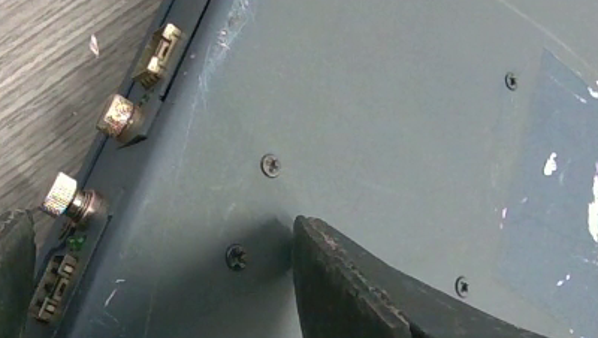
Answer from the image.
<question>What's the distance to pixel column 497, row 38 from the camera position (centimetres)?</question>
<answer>21.4 centimetres</answer>
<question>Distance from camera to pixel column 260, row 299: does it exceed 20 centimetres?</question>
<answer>no</answer>
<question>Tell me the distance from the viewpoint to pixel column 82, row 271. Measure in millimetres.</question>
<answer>131 millimetres</answer>
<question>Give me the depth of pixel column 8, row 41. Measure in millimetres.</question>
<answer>161 millimetres</answer>
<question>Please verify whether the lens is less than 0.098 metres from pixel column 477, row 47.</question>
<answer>no</answer>
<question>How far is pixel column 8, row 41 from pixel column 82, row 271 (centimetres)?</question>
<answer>7.1 centimetres</answer>
